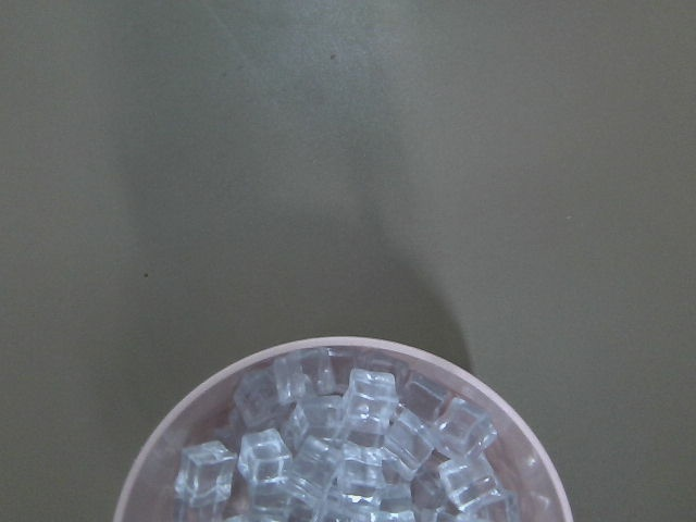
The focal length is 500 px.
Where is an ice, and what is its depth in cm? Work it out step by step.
Position in the image: (203, 479)
Endpoints: (180, 469), (231, 478)
Apparent size = √((231 − 180)² + (478 − 469)²) = 52 px
Real size ≈ 2.6 cm
Depth = focal length × real size ÷ apparent size = 500 × 2.6 ÷ 52 = 25.0 cm
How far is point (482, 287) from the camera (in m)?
0.309
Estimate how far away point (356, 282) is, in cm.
30.9
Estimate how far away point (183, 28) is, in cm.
30.4
